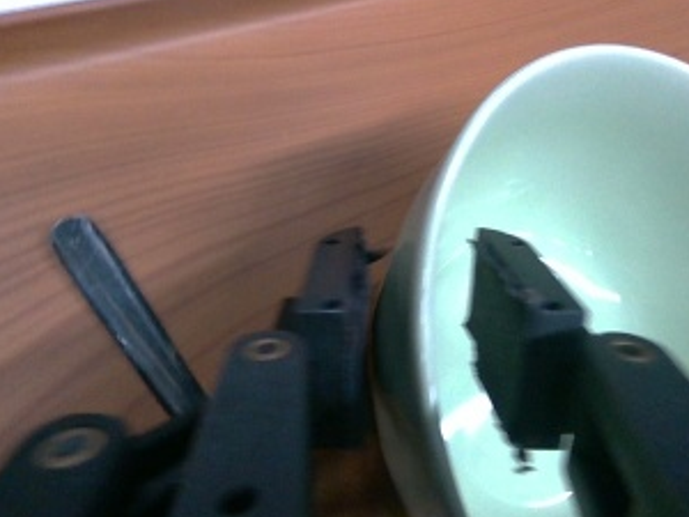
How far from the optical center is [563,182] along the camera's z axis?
145 mm

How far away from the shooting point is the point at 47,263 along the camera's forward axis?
0.369 ft

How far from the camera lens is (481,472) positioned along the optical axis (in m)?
0.117

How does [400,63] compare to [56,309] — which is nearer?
[56,309]

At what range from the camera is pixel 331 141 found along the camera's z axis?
0.144m

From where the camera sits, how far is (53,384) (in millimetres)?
107

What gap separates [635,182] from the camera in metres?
0.142

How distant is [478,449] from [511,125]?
0.257ft

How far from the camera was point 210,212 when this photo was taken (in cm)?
12.7

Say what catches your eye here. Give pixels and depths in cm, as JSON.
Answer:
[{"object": "dark utensil", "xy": [120, 309], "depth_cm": 11.4}, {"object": "wooden tray", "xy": [171, 129], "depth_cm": 13.0}, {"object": "pale green bowl", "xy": [669, 265], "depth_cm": 15.2}]

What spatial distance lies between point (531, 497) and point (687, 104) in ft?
0.341

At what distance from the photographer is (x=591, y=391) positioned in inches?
2.60

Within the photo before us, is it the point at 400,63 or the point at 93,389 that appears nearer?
the point at 93,389

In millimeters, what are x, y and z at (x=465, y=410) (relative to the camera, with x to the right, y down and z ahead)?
(30, 38, 122)

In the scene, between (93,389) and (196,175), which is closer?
(93,389)

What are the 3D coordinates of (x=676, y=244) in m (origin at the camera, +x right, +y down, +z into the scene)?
(0.103, -0.004, 0.148)

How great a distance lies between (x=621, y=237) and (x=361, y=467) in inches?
4.23

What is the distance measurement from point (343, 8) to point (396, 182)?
2.39 inches
